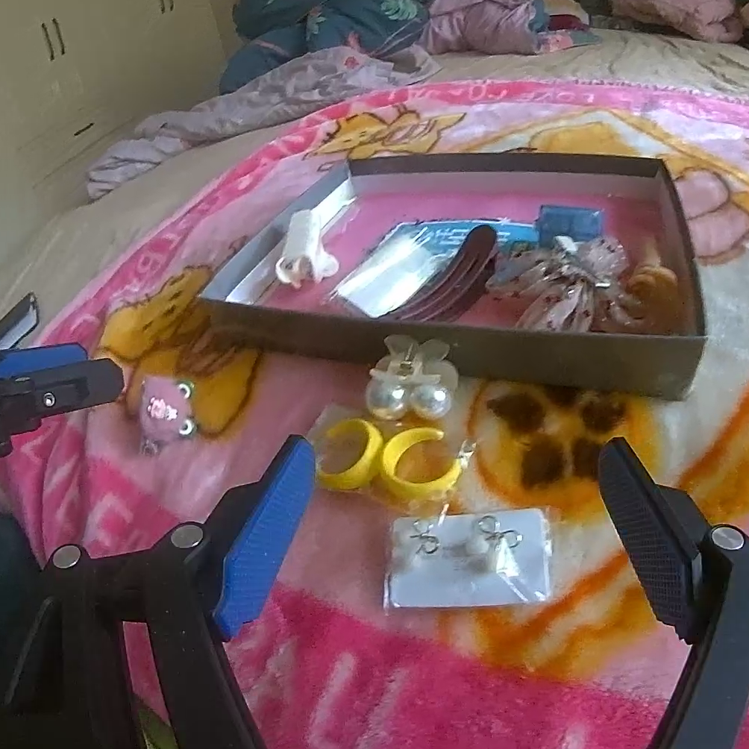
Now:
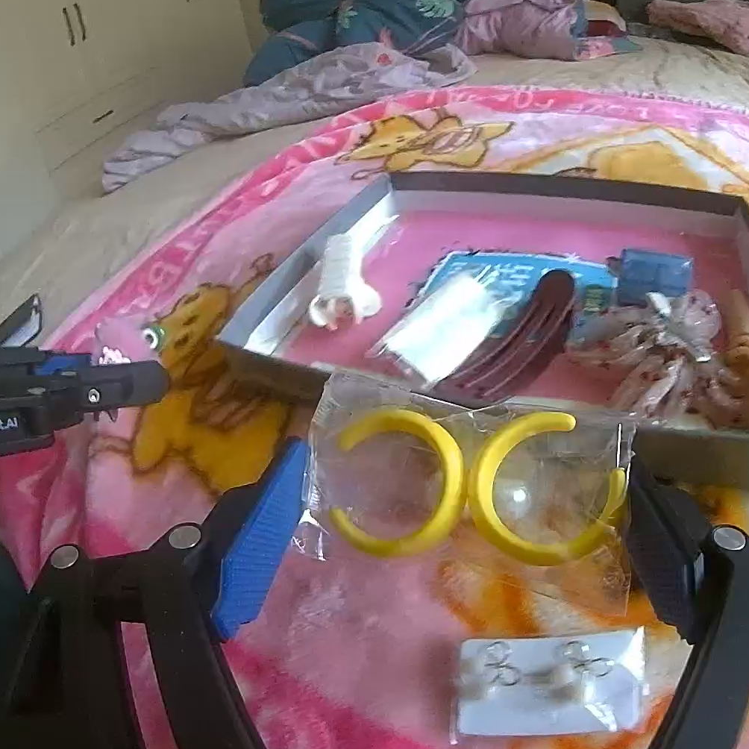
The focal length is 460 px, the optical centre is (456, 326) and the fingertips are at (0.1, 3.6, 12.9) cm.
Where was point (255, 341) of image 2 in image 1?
[231, 301]
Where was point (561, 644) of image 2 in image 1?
[476, 519]
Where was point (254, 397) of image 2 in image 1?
[230, 347]
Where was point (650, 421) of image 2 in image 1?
[550, 333]
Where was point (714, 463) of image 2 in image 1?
[610, 367]
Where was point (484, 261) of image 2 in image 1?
[427, 227]
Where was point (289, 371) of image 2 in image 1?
[259, 315]
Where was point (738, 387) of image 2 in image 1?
[639, 309]
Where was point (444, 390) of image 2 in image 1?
[384, 322]
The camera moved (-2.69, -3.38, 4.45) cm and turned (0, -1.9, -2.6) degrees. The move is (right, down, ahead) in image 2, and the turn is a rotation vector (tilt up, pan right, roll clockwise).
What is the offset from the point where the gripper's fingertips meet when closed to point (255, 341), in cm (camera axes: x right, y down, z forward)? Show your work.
Same point in image 1: (231, 301)
Lens distortion: too large to triangulate
Estimated depth ≈ 26.1 cm
Right of the camera ≈ -12.2 cm
Down from the camera ≈ 0.9 cm
Offset = (right, down, depth) - fingertips = (-12.2, 0.9, 26.1) - (0.1, 3.6, 12.9) = (-12.3, -2.7, 13.2) cm
Between the fingers? no
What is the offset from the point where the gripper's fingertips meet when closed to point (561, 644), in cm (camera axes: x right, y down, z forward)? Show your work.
Same point in image 1: (476, 519)
Lens distortion: too large to triangulate
Estimated depth ≈ 13.1 cm
Right of the camera ≈ 3.7 cm
Down from the camera ≈ 11.2 cm
Offset = (right, down, depth) - fingertips = (3.7, 11.2, 13.1) - (0.1, 3.6, 12.9) = (3.6, 7.6, 0.2) cm
Between the fingers? no
